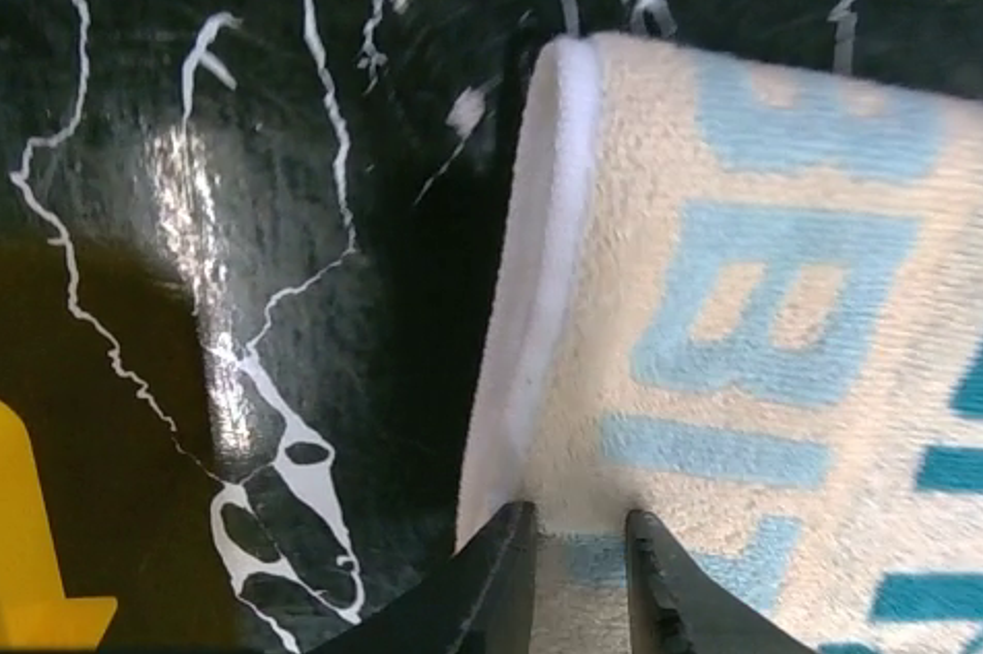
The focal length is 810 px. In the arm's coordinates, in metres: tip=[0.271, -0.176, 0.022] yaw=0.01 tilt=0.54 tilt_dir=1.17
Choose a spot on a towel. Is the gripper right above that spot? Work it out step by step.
Towel: pixel (905, 345)
Going straight down, the gripper lands at: (579, 534)
Offset right in the image ≈ 0.056 m
Offset up in the image ≈ 0.036 m
Image right, in the arm's axes = (cos(yaw), sin(yaw)) = (cos(0.01), sin(0.01)) = (1.000, 0.010)
Image up, in the arm's axes = (-sin(yaw), cos(yaw)) = (-0.010, 1.000)
Move = offset right × image right + offset up × image up = 0.056 × (1.000, 0.010) + 0.036 × (-0.010, 1.000) = (0.056, 0.037) m
Target = tip + move = (0.271, -0.176) + (0.056, 0.037) = (0.327, -0.139) m
Distance to move = √(0.056² + 0.037²) = 0.067 m
Lined up (within 0.02 m)? 0.067 ≥ 0.02, so no
